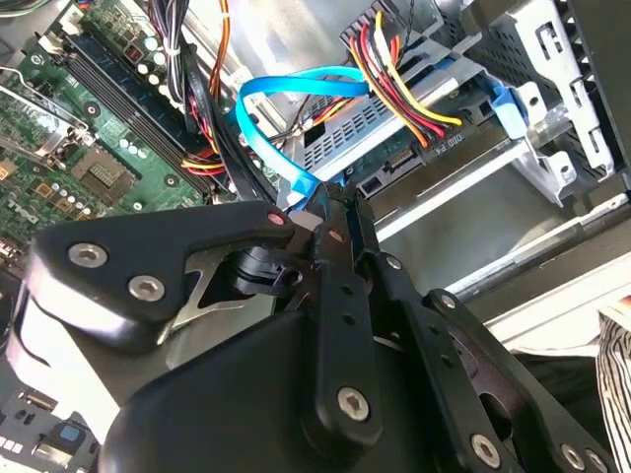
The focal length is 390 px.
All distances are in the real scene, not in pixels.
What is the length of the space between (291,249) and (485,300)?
0.12 m

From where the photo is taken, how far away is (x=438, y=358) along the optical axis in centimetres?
8.3

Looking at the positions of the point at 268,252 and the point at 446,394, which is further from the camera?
the point at 268,252

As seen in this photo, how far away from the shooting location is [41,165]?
0.30m

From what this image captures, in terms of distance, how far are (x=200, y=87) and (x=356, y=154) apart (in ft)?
0.37

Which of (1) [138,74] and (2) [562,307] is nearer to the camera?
(1) [138,74]

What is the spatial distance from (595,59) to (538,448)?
12.0cm

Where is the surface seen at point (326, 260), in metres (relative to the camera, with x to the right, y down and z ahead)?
(0.003, 0.007, 0.103)

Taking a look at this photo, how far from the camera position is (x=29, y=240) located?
34.6 centimetres

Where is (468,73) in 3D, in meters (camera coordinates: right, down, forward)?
(0.063, -0.065, 0.157)

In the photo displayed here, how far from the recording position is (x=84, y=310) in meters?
0.06

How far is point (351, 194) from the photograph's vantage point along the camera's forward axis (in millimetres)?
154

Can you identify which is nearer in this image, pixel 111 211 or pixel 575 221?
pixel 575 221

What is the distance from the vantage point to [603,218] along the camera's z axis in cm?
16.6

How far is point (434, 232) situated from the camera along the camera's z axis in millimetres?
260

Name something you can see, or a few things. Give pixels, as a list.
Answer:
- flat blue wire (245, 118)

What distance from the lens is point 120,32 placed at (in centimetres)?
25.6
